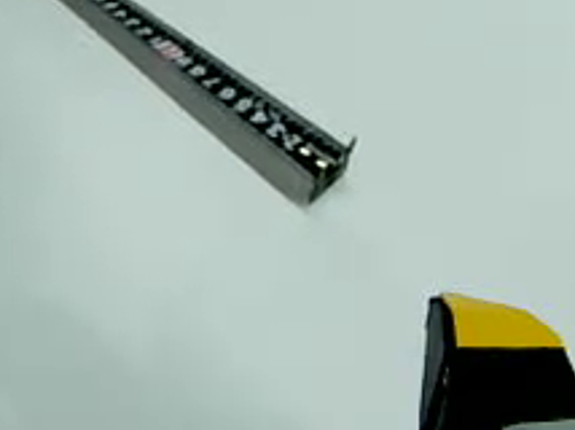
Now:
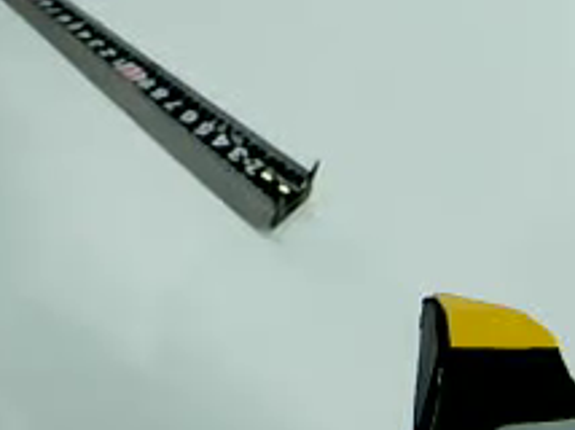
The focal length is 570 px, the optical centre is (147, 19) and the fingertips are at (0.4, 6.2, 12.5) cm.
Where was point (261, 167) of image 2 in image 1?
[300, 143]
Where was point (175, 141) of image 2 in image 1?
[215, 117]
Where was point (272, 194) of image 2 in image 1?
[311, 169]
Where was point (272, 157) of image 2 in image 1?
[310, 133]
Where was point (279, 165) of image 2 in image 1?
[317, 140]
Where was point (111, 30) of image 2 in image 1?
[146, 9]
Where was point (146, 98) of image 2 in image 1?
[184, 75]
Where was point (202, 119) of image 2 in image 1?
[241, 96]
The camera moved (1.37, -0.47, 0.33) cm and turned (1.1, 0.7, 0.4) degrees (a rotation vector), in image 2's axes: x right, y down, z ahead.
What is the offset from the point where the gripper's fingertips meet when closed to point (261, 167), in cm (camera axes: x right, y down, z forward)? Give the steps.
In image 1: (300, 143)
Lens distortion: small
With the camera's turn undone = (300, 143) rotated by (-1.1, -0.7, -0.4) degrees = (294, 153)
Parallax in x = 294 - 261 = 33 px
Pixels from centre = 294 - 147 = 147 px
Depth = (focal length * move right - pixels from centre * move ahead) / parallax = (570 * 1.37 - 147 * 0.33) / 33 = (780.9 - 48.51) / 33 = 732.39 / 33 = 22.2 cm
Right of the camera ≈ 4.6 cm
Down from the camera ≈ 6.0 cm
From the fingertips = (right, down, depth) - fingertips = (4.6, 6.0, 22.2) - (0.4, 6.2, 12.5) = (4.2, -0.2, 9.7) cm
Would the fingertips close on that exact spot? no
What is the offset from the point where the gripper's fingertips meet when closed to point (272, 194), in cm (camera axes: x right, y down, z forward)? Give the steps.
In image 1: (311, 169)
Lens distortion: large, but it has little effect on this depth
With the camera's turn undone = (311, 169) rotated by (-1.1, -0.7, -0.4) degrees = (305, 179)
Parallax in x = 305 - 272 = 33 px
Pixels from centre = 305 - 147 = 158 px
Depth = (focal length * move right - pixels from centre * move ahead) / parallax = (570 * 1.37 - 158 * 0.33) / 33 = (780.9 - 52.14) / 33 = 728.76 / 33 = 22.1 cm
Right of the camera ≈ 5.1 cm
Down from the camera ≈ 7.2 cm
From the fingertips = (right, down, depth) - fingertips = (5.1, 7.2, 22.1) - (0.4, 6.2, 12.5) = (4.7, 1.0, 9.6) cm
Would the fingertips close on that exact spot? no
